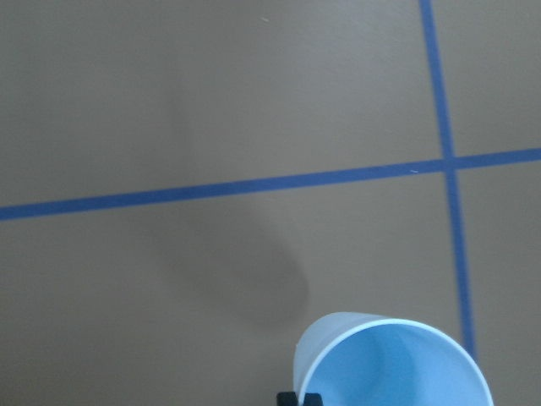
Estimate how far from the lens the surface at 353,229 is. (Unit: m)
The distance from the camera to the surface at 353,229 is 0.303 m.
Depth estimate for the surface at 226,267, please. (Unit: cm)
Measured from the camera, the surface at 226,267 is 29.6 cm away.
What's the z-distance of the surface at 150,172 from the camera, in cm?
The camera sees the surface at 150,172 at a depth of 29.6 cm.
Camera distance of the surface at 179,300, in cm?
From the lens, the surface at 179,300 is about 29.2 cm away.
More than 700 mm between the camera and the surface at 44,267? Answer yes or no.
No
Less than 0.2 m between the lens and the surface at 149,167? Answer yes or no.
No
